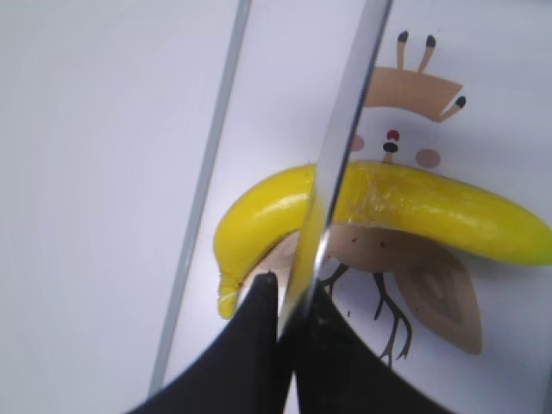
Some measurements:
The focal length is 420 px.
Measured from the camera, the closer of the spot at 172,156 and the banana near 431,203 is the banana near 431,203.
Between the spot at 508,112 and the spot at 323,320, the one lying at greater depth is the spot at 508,112.
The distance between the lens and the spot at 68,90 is 29.2 centimetres.
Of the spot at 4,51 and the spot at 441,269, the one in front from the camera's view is the spot at 441,269.
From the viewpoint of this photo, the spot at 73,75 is 29.2 centimetres away.
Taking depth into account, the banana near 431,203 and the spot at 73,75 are 24.6 centimetres apart.
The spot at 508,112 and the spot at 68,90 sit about 27.8 centimetres from each other.
